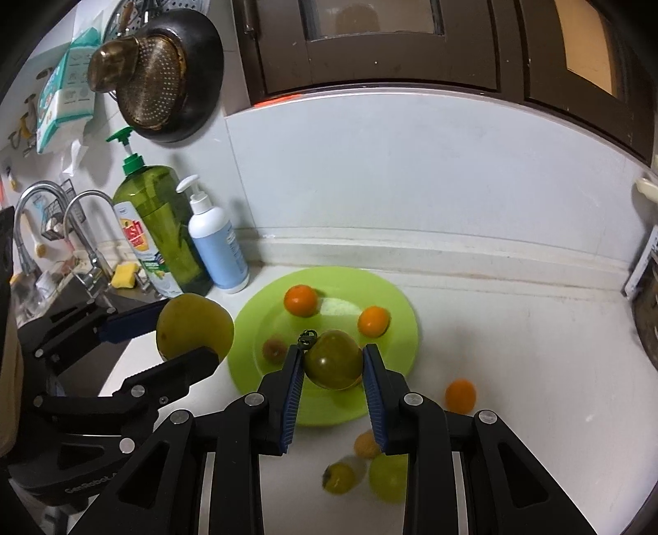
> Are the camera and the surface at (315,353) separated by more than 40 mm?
yes
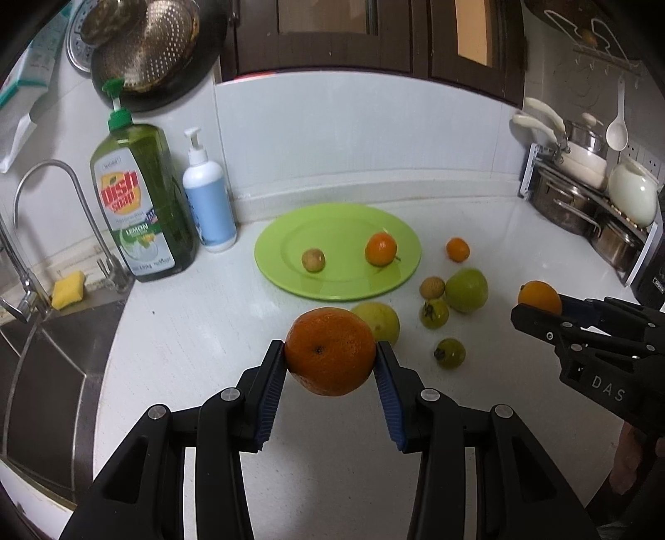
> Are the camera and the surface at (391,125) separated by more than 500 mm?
no
